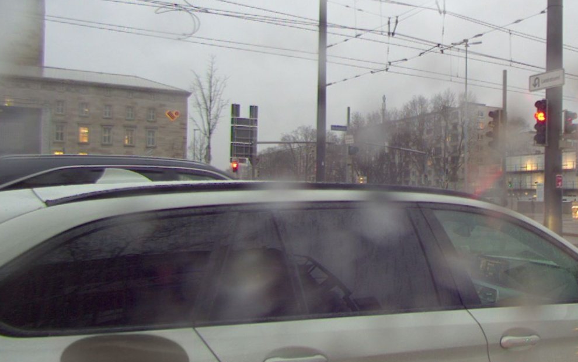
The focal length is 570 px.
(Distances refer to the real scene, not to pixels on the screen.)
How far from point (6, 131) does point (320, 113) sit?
120 ft

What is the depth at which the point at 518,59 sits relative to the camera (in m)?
14.0

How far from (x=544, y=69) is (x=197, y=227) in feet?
44.4

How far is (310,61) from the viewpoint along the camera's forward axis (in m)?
23.0

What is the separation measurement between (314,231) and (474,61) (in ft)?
42.9

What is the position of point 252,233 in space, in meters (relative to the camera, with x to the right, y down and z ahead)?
(-0.13, 0.19, 2.23)

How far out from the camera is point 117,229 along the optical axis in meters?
2.09

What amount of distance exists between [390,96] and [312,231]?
70.1ft

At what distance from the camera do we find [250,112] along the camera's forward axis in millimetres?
43599

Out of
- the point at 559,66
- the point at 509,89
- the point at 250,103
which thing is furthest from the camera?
the point at 250,103

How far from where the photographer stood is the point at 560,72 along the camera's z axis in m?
13.1

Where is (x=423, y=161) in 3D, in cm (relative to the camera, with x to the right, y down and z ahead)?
(1238, -170, 5187)

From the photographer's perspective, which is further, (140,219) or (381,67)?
(381,67)

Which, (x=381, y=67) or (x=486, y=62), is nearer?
(x=486, y=62)

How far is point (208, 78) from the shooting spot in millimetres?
22658

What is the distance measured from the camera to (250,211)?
2175mm

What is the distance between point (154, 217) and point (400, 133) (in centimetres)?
2150

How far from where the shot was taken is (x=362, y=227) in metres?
2.52

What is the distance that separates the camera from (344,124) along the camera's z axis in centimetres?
2317

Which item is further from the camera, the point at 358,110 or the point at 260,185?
the point at 358,110

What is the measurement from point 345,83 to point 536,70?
10.1m

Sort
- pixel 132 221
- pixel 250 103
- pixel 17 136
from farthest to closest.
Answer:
pixel 17 136
pixel 250 103
pixel 132 221

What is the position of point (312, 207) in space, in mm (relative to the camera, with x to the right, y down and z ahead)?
(93, 101, 2285)
